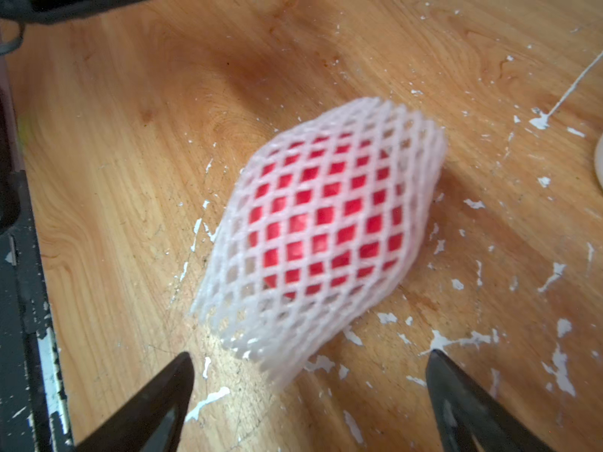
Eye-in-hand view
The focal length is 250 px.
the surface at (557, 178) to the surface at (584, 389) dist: 0.109 m.
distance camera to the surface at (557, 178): 0.151 m.
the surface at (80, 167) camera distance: 0.230 m.
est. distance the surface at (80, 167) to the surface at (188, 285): 0.157 m.
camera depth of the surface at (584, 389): 0.117 m.
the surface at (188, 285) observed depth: 0.173 m.
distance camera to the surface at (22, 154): 0.248 m.
